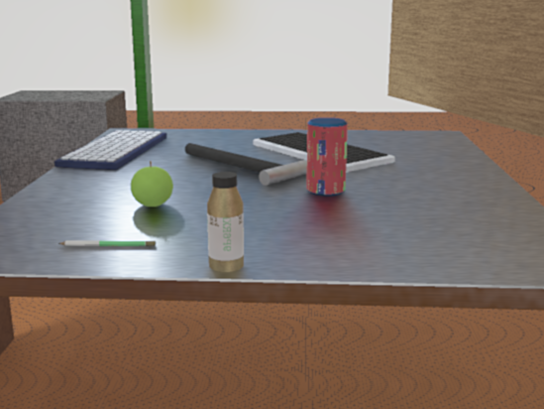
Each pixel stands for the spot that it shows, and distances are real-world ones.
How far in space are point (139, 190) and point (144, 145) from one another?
1.366 feet

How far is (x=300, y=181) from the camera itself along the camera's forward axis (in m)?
1.219

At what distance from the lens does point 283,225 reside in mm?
987

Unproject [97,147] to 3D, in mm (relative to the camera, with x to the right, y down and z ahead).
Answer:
(-367, -120, 1409)

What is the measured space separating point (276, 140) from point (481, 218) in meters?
0.568

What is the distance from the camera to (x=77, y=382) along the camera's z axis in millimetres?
1691

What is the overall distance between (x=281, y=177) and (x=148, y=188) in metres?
0.266

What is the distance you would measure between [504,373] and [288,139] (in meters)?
0.839

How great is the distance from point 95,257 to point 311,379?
0.977 metres

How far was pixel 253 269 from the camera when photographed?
2.732 ft

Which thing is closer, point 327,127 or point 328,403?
point 327,127

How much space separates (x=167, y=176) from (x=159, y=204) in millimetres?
48

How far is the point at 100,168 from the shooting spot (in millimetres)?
1300

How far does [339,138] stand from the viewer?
110.2 cm

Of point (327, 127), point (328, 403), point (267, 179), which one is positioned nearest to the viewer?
point (327, 127)

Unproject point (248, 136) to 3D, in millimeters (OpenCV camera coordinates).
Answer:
(-56, -161, 1595)

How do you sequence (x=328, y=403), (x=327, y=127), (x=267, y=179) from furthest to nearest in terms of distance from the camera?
1. (x=328, y=403)
2. (x=267, y=179)
3. (x=327, y=127)

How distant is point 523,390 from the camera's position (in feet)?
5.480

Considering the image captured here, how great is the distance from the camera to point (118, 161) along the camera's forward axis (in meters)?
1.305

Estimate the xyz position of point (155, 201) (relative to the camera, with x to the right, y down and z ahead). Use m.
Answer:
(-0.183, -0.005, 1.051)

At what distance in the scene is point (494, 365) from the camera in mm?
1779
